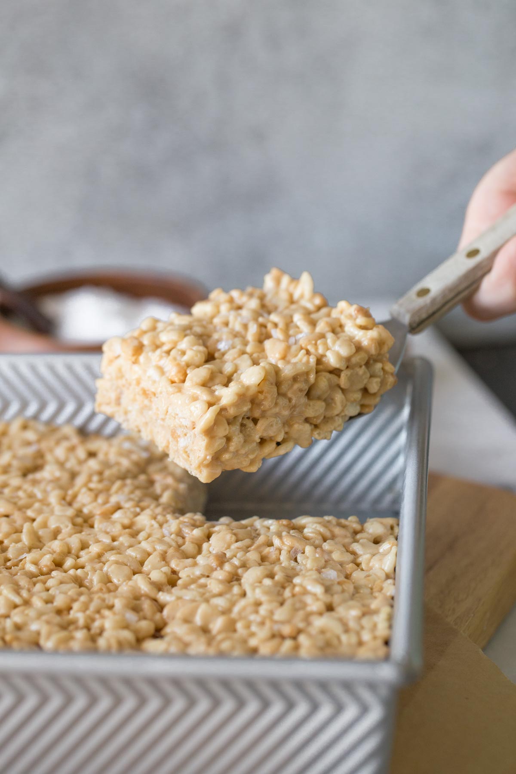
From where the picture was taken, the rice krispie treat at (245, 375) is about 0.29 m away.
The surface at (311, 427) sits 0.31 m from the camera.
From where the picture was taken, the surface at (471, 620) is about 0.31 m away.
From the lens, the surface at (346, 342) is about 0.30 m away.
